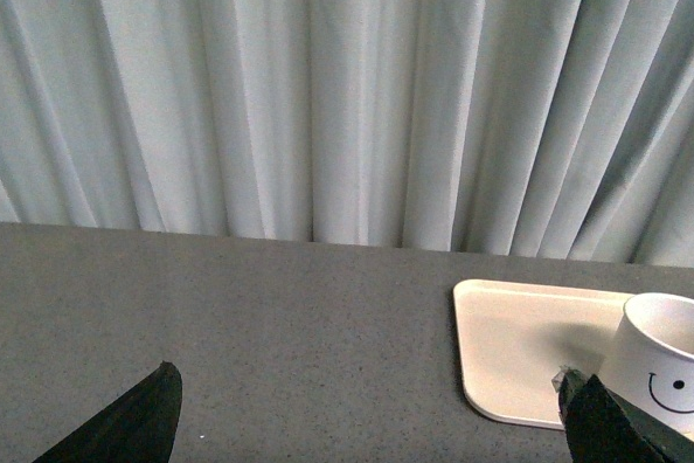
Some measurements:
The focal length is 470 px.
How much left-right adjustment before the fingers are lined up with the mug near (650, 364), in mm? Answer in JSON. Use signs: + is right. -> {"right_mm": 252}
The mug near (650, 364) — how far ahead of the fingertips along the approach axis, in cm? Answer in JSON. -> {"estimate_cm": 20.9}
